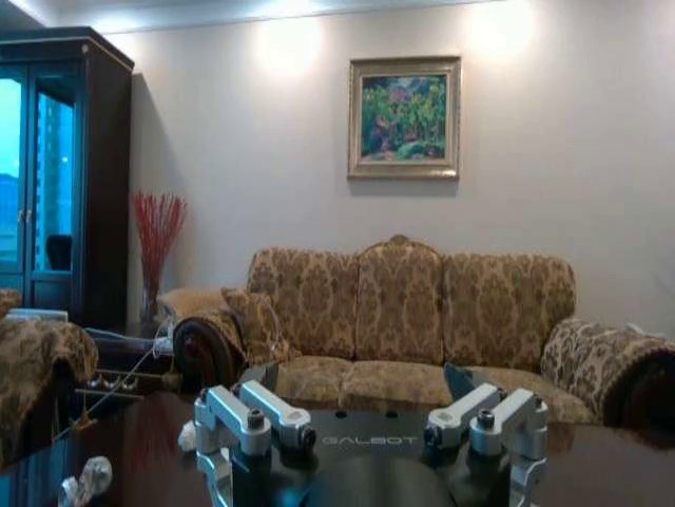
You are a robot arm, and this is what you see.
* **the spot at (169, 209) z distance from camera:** 2.646 metres
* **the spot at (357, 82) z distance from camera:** 2.480 metres
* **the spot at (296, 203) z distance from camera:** 2.542 metres
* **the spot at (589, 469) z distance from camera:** 0.794 metres
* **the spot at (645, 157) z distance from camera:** 2.201 metres
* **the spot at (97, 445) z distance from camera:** 0.847 metres
